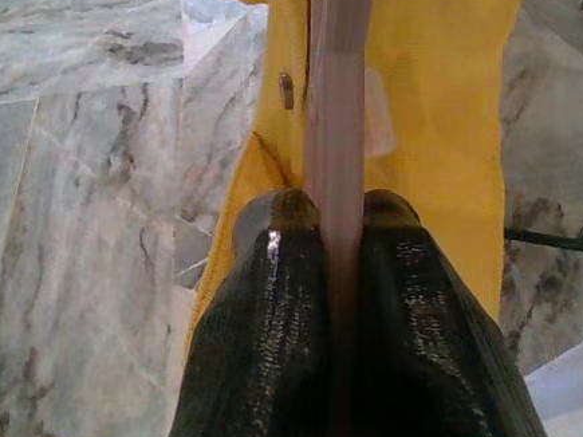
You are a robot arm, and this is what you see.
### How far does pixel [417, 292] lie from the point of view of this shot in millimeters? Just the number.
65

### Please determine whether pixel [363, 365] is closer to the camera than pixel [189, 239]. Return a boolean.
true

### Quick one: depth of pixel [82, 283] in millimeters? Just the number.
910

### Using depth, how far is pixel [417, 292] from pixel [82, 283] in millimeters? Just the number.
927

### Calculate the distance from pixel [363, 365] to pixel [189, 239]. Report lengths in millimeters. Just the number.
896

### Which is nearer to us in this shot, pixel [165, 176] or pixel [373, 264]?
pixel [373, 264]

### depth of pixel [225, 31]
Report lengths in millimeters. Just the number.
1174

### Tell me the distance between pixel [373, 264] and pixel [165, 176]. Report lengths in millimeters. Just the number.
971

